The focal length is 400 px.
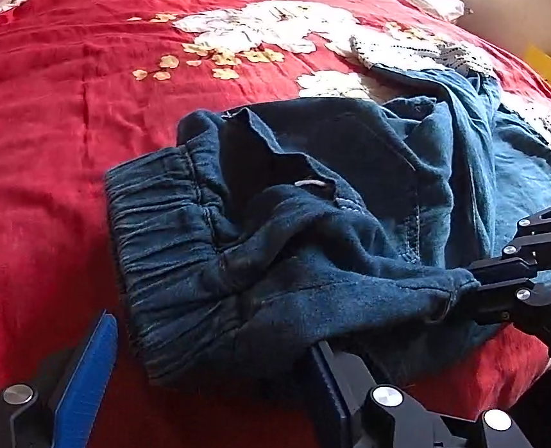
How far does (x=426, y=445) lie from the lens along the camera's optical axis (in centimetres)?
6.3

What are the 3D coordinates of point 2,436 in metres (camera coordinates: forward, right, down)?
(0.053, -0.049, 0.041)

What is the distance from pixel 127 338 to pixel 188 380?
0.049 meters

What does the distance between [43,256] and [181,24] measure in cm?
34.2

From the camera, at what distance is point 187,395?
15.0 cm

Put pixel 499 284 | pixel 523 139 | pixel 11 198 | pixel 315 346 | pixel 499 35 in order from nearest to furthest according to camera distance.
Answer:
1. pixel 315 346
2. pixel 499 284
3. pixel 11 198
4. pixel 523 139
5. pixel 499 35

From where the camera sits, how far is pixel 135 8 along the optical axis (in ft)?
1.532

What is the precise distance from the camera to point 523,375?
215 millimetres

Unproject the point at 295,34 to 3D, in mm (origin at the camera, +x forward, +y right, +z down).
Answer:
(429, 31, -221)

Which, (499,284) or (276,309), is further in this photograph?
(499,284)

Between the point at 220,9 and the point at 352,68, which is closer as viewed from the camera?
the point at 352,68

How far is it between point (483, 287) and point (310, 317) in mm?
110

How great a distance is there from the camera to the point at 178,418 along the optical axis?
0.472 ft

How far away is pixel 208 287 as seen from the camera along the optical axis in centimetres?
13.3

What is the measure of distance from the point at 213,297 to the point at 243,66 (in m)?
0.279

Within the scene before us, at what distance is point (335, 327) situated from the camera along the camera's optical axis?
0.114m

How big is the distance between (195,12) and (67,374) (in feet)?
1.691

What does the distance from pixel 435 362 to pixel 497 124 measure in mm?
289

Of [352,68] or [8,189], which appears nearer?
[8,189]

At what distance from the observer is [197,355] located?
122 millimetres

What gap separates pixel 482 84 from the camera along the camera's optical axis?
1.253ft

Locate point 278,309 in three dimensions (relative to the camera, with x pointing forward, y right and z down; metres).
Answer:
(0.117, 0.001, 0.025)

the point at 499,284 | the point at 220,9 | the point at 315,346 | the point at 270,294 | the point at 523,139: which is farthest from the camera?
the point at 220,9
